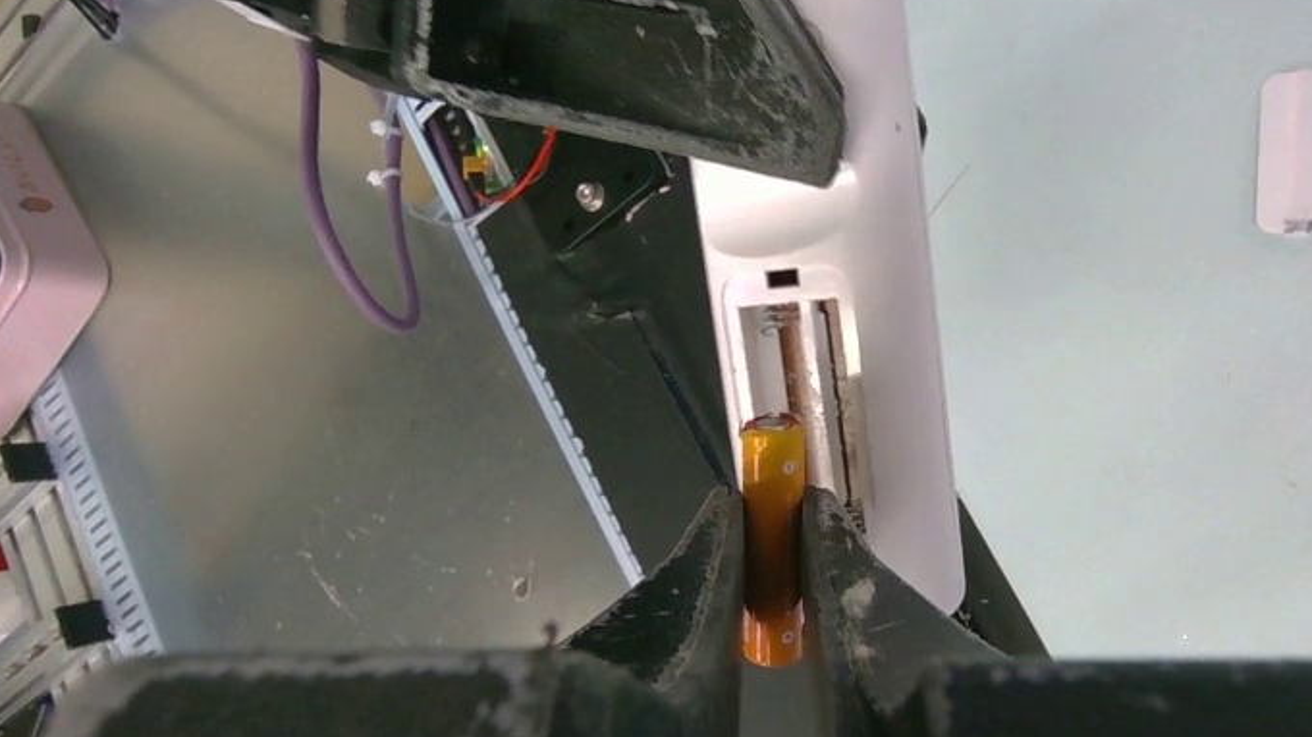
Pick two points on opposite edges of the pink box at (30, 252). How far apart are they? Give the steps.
True size ≈ 19.4 cm
Opposite edges: (30, 124), (30, 402)
Size in pixels = 402 − 124 = 278 px
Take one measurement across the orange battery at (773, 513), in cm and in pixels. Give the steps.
True size ≈ 4.0 cm
Opposite edges: (773, 415), (773, 666)
Size in pixels = 666 − 415 = 251 px
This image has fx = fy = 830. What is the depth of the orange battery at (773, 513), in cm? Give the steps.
Depth = focal length × true size / size in pixels = 830 × 4.0 / 251 = 13.2 cm
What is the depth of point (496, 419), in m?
0.43
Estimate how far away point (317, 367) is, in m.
0.48
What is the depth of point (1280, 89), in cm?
30.3
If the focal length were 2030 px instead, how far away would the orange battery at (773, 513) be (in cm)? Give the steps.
Depth = focal length × true size / size in pixels = 2030 × 4.0 / 251 = 32.4 cm
